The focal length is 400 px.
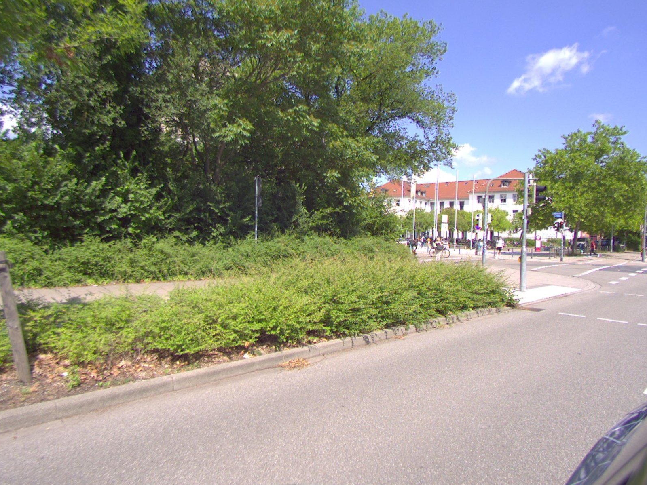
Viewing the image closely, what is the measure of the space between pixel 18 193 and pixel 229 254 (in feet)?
18.0

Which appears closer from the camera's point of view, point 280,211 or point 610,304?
point 610,304

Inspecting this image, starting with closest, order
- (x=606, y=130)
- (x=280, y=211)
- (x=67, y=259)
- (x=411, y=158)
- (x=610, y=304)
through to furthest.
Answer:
(x=67, y=259)
(x=610, y=304)
(x=280, y=211)
(x=411, y=158)
(x=606, y=130)

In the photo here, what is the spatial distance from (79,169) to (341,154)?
984cm

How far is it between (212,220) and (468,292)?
27.5 ft

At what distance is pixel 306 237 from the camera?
1474 centimetres

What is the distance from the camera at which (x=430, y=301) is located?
7.24 meters

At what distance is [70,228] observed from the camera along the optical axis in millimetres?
10368

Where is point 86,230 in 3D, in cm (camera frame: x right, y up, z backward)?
(-596, 27, -968)

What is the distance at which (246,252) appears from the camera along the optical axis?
12328 mm

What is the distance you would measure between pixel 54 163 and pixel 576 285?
655 inches

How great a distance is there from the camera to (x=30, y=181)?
9.17 meters

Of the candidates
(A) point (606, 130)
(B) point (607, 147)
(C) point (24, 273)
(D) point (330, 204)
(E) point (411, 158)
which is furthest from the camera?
(A) point (606, 130)

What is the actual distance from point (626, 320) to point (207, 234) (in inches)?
430

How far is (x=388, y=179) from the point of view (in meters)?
24.9

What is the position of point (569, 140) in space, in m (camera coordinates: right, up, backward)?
(23.72, 9.47, -40.69)

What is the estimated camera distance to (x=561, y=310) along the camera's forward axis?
936 centimetres

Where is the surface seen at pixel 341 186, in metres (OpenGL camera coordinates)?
(0.69, 2.13, -16.03)

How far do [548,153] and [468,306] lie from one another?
38.4 metres

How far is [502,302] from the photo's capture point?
9600 mm

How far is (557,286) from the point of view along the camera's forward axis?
46.0 feet

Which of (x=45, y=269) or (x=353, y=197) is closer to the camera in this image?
(x=45, y=269)
